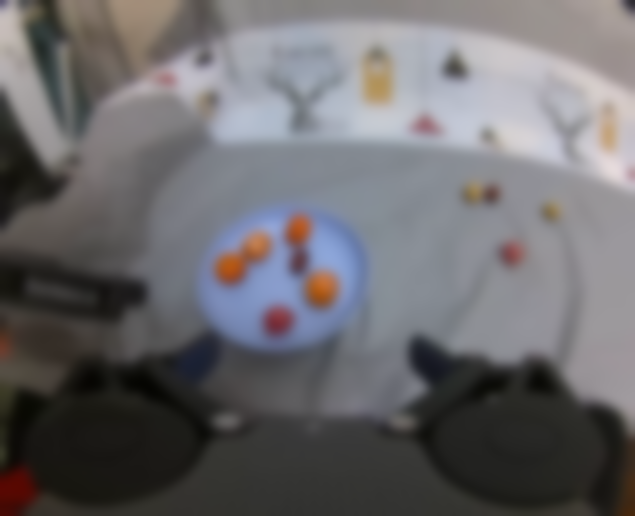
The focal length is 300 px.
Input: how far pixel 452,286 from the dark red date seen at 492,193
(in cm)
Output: About 19.1 cm
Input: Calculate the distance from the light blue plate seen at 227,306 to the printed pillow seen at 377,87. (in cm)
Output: About 51.7 cm
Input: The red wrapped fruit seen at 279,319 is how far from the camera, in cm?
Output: About 29.4 cm
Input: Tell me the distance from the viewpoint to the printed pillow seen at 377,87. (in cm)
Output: About 53.0 cm
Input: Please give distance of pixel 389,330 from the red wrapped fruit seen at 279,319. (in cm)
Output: About 11.5 cm
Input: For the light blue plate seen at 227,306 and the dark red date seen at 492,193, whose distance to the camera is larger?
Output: The dark red date
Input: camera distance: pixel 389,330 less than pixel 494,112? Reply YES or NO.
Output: YES
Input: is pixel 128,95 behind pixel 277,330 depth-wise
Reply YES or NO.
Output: YES
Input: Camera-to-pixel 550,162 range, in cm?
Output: About 44.3 cm
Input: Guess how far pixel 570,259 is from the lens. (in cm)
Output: About 31.4 cm
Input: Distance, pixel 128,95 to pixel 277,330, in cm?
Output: About 52.9 cm
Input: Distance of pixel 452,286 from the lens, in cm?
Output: About 32.1 cm
